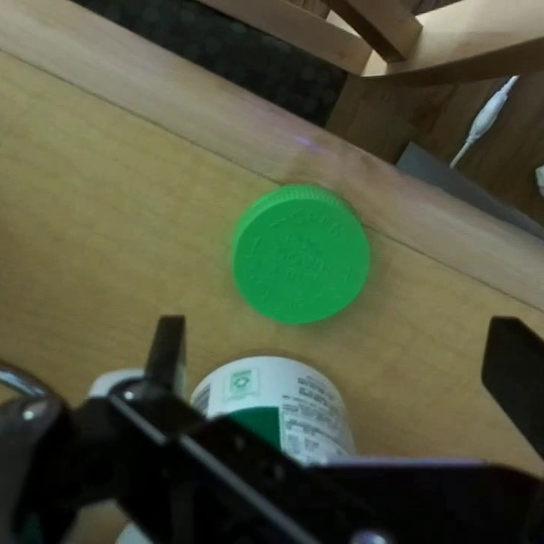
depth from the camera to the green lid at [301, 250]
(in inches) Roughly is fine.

Roughly 9 inches

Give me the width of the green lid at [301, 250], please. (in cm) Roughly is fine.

Roughly 6 centimeters

